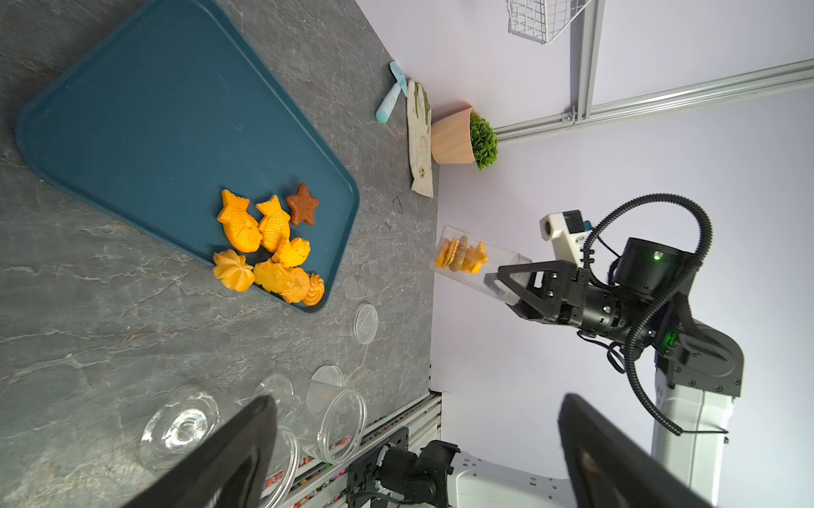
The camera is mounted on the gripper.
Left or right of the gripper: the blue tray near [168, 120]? Left.
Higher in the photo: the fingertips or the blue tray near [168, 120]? The blue tray near [168, 120].
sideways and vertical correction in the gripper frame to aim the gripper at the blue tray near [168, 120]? Left 21.5 cm and up 7.0 cm.
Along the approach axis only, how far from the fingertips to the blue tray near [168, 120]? 21.2 cm.
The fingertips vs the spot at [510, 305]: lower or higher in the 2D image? Lower.
